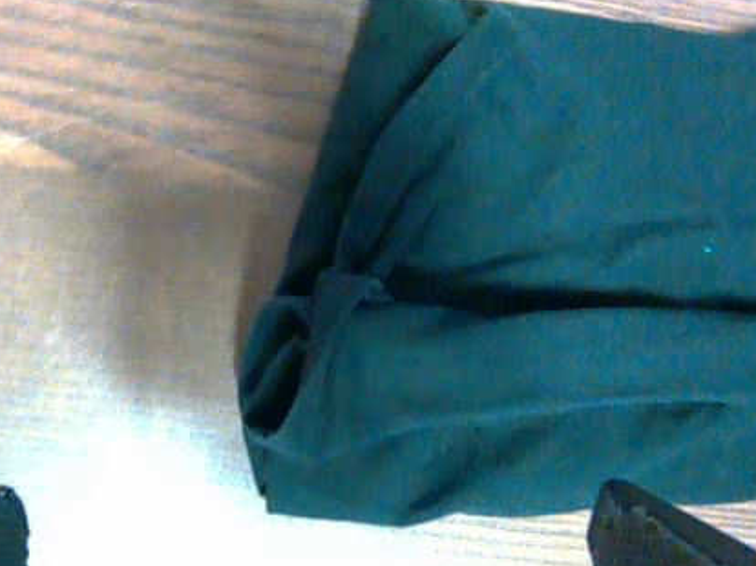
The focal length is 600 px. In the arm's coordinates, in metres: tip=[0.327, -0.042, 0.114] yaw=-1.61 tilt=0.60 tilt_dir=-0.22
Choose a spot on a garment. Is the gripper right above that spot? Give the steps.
Garment: at (570, 313)
Going straight down, the gripper lands at: (252, 442)
Gap right in the picture ≈ 0.123 m
Gap up in the picture ≈ 0.050 m
Picture right, in the arm's axes = (cos(yaw), sin(yaw)) = (cos(-1.61), sin(-1.61)) = (-0.039, -0.999)
Picture up, in the arm's axes = (-sin(yaw), cos(yaw)) = (0.999, -0.039)
Move = gap right * picture right + gap up * picture up = 0.123 * (-0.039, -0.999) + 0.050 * (0.999, -0.039) = (0.045, -0.125) m
Target = tip + move = (0.327, -0.042) + (0.045, -0.125) = (0.372, -0.167) m
Length of the move = sqrt(0.045^2 + (-0.125)^2) = 0.133 m
Lined up (within 0.02 m)? 0.133 >= 0.02, so no
